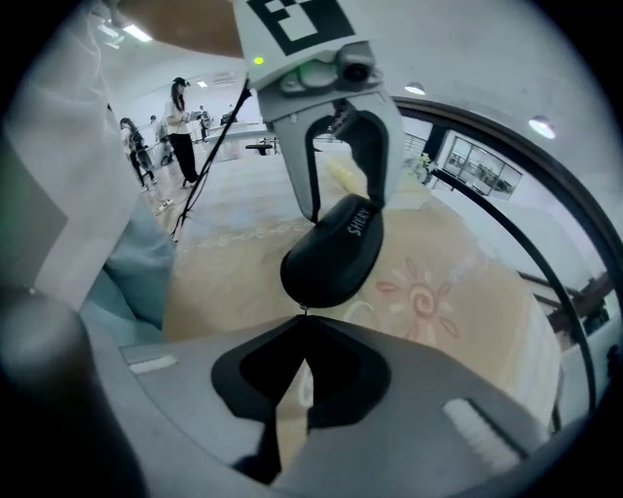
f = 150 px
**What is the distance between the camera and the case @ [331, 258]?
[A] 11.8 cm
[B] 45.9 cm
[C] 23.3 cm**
[A] 11.8 cm

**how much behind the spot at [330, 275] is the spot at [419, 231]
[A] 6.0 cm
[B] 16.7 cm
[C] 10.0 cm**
[C] 10.0 cm

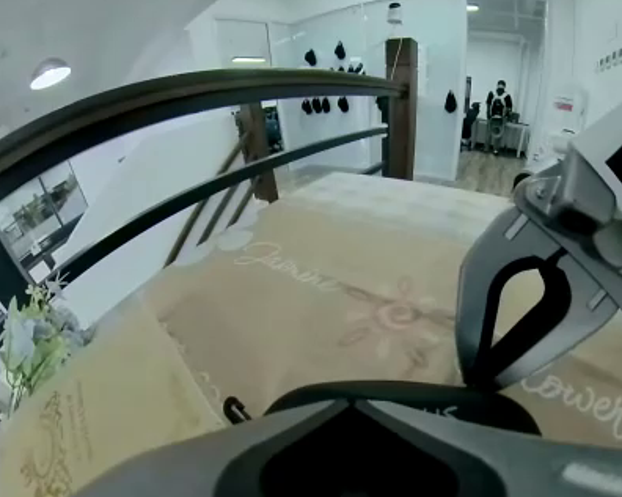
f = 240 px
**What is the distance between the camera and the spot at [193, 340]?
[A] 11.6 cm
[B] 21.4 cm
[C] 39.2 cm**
[B] 21.4 cm

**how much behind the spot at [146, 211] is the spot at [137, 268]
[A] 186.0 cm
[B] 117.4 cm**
[B] 117.4 cm

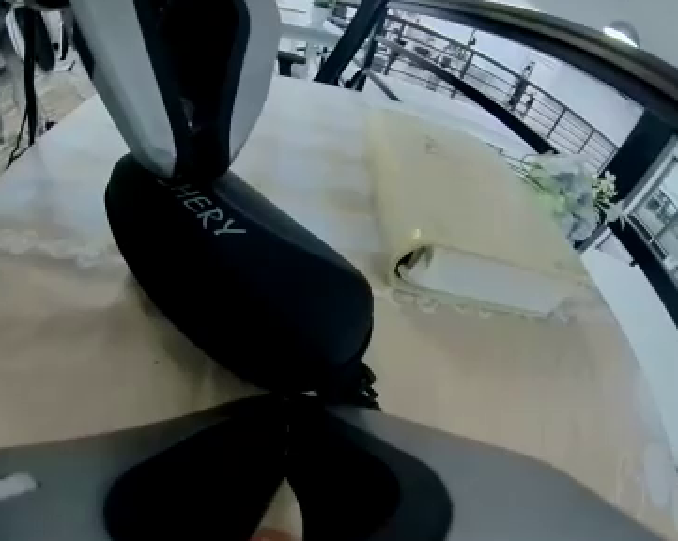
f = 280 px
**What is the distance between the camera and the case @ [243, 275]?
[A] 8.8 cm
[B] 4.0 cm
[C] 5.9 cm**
[A] 8.8 cm

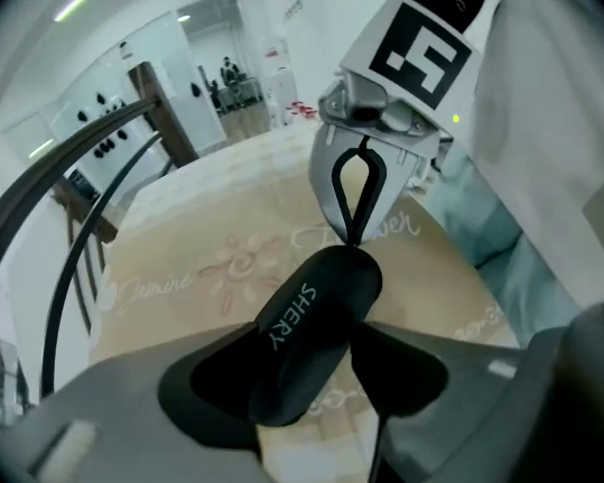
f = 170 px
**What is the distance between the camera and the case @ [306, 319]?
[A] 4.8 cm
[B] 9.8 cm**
[B] 9.8 cm

